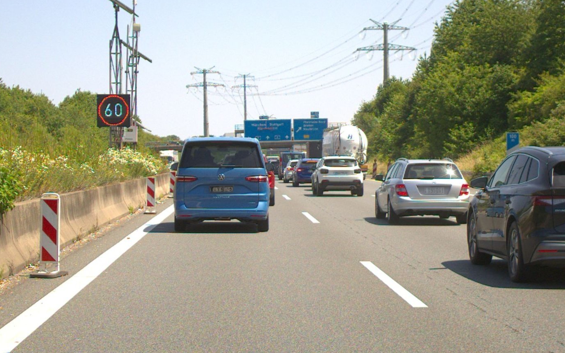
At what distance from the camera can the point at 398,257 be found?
68.4 feet

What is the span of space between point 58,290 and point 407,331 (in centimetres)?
497

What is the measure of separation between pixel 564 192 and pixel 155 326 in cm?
556

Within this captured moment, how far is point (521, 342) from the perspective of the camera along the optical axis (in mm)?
11459

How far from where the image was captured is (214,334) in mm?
11751

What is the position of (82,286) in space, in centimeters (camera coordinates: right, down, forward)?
(-229, 125, 1604)

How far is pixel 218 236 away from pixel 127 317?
12.9 metres

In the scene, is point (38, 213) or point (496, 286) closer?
point (496, 286)

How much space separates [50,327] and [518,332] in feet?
13.3

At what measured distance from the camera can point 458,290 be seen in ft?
52.1

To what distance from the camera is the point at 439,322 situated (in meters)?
12.8

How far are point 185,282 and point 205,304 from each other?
2.57 m

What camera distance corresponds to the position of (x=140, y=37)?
52520mm

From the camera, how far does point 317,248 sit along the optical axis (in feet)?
75.0

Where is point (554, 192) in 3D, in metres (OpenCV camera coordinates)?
(3.05, 0.18, 15.77)

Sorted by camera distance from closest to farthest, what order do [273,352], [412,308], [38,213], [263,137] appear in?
[273,352]
[412,308]
[38,213]
[263,137]

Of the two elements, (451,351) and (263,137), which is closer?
(451,351)

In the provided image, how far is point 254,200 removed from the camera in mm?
27068

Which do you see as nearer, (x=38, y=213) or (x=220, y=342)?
(x=220, y=342)

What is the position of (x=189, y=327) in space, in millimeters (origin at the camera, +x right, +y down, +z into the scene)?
(-820, 1325, 12337)

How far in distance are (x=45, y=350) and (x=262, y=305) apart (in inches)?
146

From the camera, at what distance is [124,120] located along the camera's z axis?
4748cm

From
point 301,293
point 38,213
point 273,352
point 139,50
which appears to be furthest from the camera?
point 139,50
